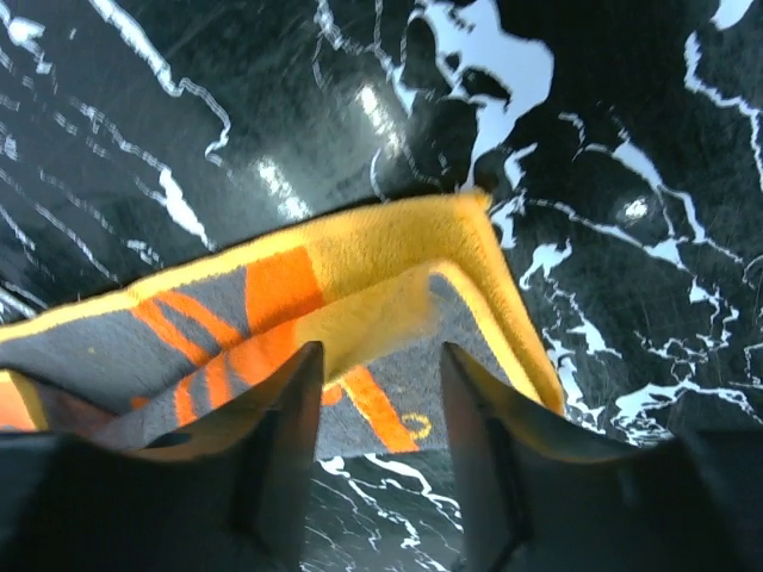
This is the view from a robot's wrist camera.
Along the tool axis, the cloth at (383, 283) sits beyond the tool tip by 31 millimeters.
